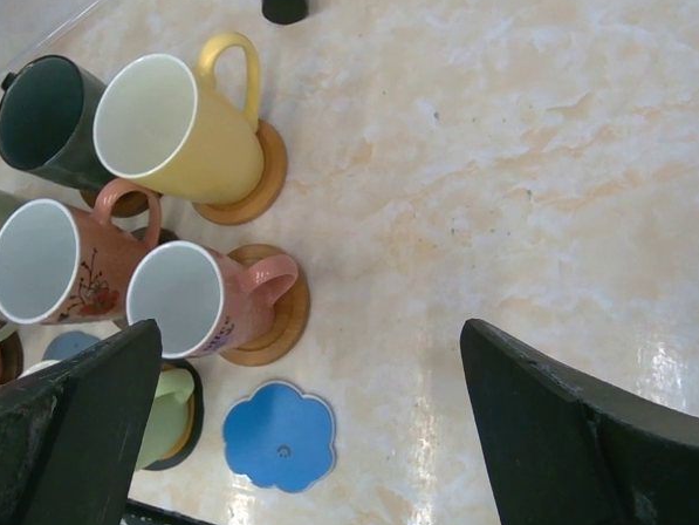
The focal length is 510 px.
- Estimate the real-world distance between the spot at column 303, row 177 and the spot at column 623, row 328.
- Around 233 mm, point to point.
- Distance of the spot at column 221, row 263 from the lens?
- Roughly 290 mm.
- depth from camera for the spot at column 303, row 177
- Somewhere near 382 mm.
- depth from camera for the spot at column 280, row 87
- It's roughly 402 mm from the lens.
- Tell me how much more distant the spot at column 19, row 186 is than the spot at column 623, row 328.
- Something like 191 mm.
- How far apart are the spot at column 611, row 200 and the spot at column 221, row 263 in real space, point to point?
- roughly 235 mm
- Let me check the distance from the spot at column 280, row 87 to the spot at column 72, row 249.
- I get 201 mm.
